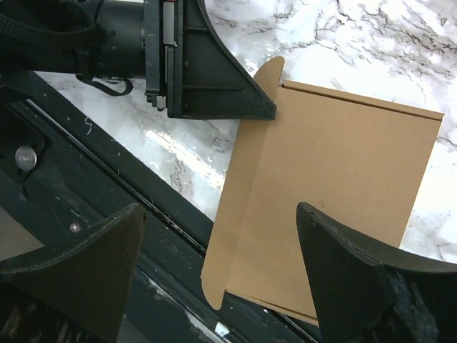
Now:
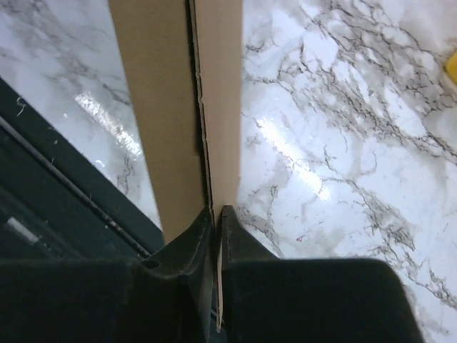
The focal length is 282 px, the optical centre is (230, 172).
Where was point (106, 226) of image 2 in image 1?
[166, 228]
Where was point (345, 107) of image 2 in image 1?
[410, 48]
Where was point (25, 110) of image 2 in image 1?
[92, 129]
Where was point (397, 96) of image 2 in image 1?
out of view
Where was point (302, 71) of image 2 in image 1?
[343, 23]
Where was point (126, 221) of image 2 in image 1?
[184, 220]
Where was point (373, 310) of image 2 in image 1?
on the gripper
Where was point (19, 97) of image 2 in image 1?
[86, 117]
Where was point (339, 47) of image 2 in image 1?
out of view
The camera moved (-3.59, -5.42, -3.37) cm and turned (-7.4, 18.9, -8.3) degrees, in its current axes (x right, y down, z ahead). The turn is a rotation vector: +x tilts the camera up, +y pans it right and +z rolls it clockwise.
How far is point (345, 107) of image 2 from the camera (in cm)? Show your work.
In image 1: (410, 48)
Lens distortion: small
With the camera's turn undone = (410, 48) rotated by (7.4, -18.9, 8.3) degrees = (321, 43)
Shift in y = 43 - 107 = -64 px
Pixels from centre = 43 - 172 = -129 px
Depth = (focal length * move down - pixels from centre * move ahead) / shift = (282 * (-5.42) - (-129) * (-3.37)) / (-64) = (-1528.44 - 434.73) / (-64) = -1963.17 / (-64) = 30.7 cm
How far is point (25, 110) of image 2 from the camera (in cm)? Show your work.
In image 1: (92, 129)
Lens distortion: small
With the camera's turn undone = (92, 129) rotated by (7.4, -18.9, 8.3) degrees = (-47, 39)
Shift in x = -47 - 25 = -72 px
Pixels from centre = -47 - 230 = -277 px
Depth = (focal length * move right - pixels from centre * move ahead) / shift = (282 * (-3.59) - (-277) * (-3.37)) / (-72) = (-1012.38 - 933.49) / (-72) = -1945.87 / (-72) = 27.0 cm
